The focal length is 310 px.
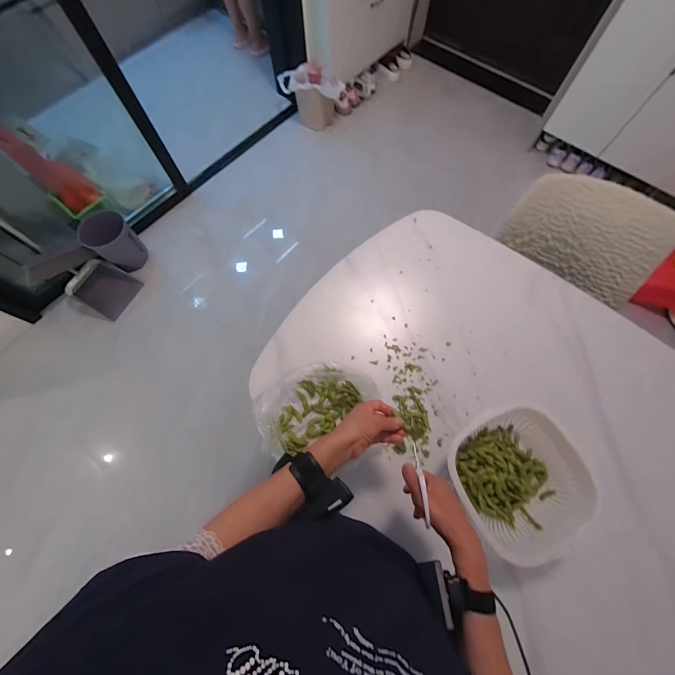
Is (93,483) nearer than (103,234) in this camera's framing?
Yes

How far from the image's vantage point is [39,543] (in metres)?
1.317

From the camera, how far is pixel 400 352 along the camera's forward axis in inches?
29.07

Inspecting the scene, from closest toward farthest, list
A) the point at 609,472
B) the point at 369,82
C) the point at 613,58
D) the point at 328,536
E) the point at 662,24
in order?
the point at 328,536 → the point at 609,472 → the point at 662,24 → the point at 613,58 → the point at 369,82

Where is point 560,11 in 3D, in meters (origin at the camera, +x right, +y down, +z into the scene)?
(1.222, -1.785, 1.717)

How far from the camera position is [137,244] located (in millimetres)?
1554

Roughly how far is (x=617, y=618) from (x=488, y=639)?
20.04 inches

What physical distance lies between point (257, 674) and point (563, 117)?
2.431 m

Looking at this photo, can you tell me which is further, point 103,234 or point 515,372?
point 103,234

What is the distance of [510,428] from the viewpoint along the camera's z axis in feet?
2.203

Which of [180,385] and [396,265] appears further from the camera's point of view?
[180,385]

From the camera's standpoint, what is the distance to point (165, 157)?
5.049ft

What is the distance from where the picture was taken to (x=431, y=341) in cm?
74.9

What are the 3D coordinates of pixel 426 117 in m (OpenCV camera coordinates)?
(0.585, -1.443, 2.052)

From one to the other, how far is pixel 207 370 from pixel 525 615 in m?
1.379

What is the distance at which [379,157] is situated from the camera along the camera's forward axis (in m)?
2.001

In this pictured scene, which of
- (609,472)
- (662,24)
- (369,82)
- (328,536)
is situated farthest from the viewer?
(369,82)

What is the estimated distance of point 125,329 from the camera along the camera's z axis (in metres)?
1.519

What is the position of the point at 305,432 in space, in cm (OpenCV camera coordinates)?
(-6.9, 20.6, 67.7)

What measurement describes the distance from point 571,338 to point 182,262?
6.398 feet

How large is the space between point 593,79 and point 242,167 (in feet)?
6.098

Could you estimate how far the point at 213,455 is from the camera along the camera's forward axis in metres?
1.439

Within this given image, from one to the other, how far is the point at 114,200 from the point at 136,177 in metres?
0.164
